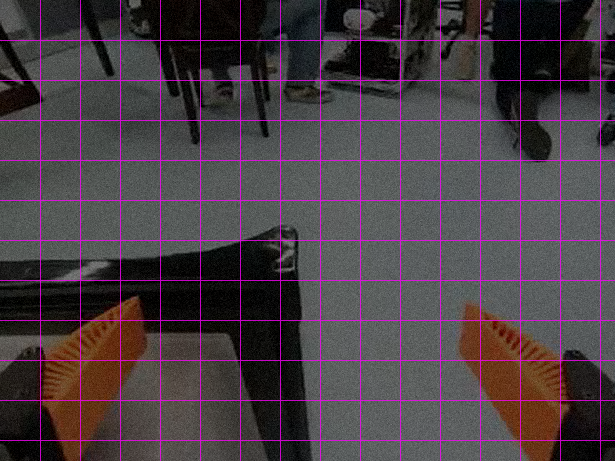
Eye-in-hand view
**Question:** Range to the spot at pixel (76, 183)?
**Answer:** approximately 1.73 m

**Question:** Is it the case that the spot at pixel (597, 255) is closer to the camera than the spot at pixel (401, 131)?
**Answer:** yep

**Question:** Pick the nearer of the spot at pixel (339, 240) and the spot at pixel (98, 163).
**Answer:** the spot at pixel (339, 240)

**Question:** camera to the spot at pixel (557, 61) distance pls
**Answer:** approximately 2.01 m

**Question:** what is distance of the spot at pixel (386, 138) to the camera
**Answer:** approximately 1.90 m

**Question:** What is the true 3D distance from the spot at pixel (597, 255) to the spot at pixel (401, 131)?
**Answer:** approximately 1.00 m

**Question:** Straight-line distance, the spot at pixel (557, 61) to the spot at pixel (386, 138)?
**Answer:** approximately 1.00 m

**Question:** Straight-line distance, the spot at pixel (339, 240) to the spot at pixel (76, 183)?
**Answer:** approximately 1.20 m

